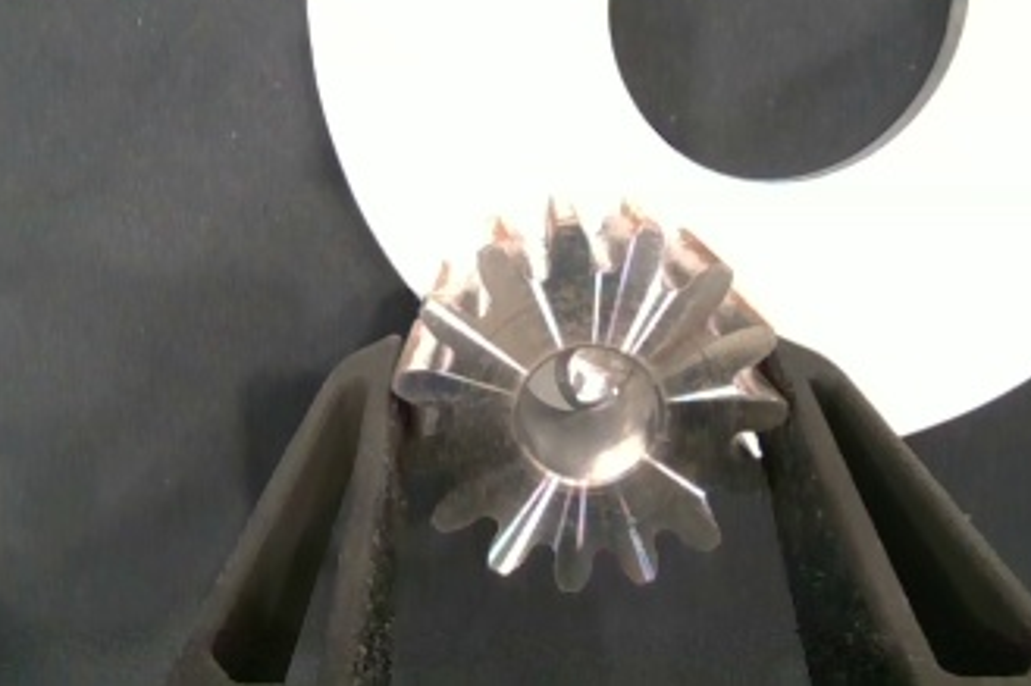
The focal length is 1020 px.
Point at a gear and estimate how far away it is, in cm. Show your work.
Location: (578, 374)
Edges: (492, 568), (672, 234)
Size in pixels = √((672 - 492)² + (568 - 234)²) = 379 px
Actual size ≈ 4.1 cm
Distance = focal length · actual size / size in pixels = 1020 · 4.1 / 379 = 11.0 cm
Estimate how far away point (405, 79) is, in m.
0.15
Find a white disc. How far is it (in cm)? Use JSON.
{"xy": [941, 261], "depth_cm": 15.4}
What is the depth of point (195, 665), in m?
0.08
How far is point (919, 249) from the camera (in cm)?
15.4
